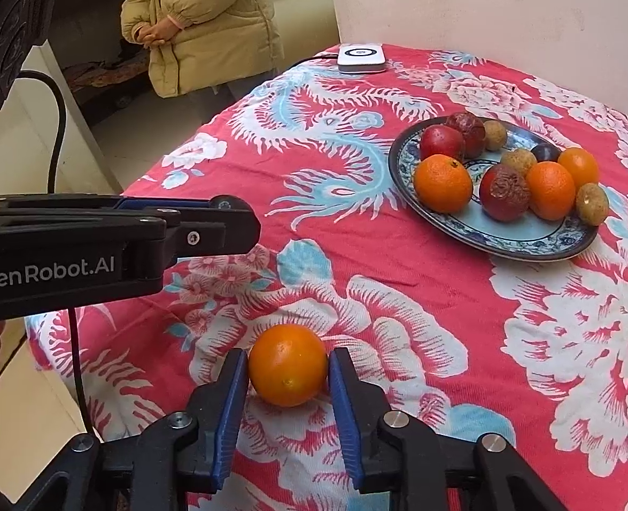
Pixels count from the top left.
estimated depth of point column 261, row 145 = 264 millimetres
true distance point column 322, row 108 to point column 386, row 44 = 245 millimetres
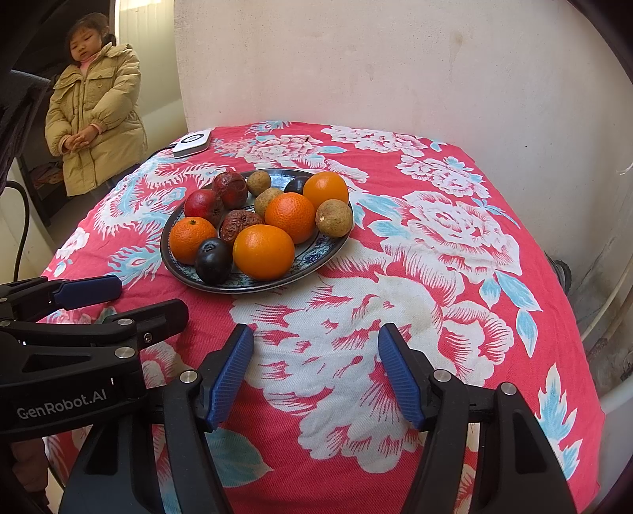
estimated depth of point column 348, row 184 = 238 millimetres
true distance point column 338, row 336 to point column 375, row 328 = 21 millimetres
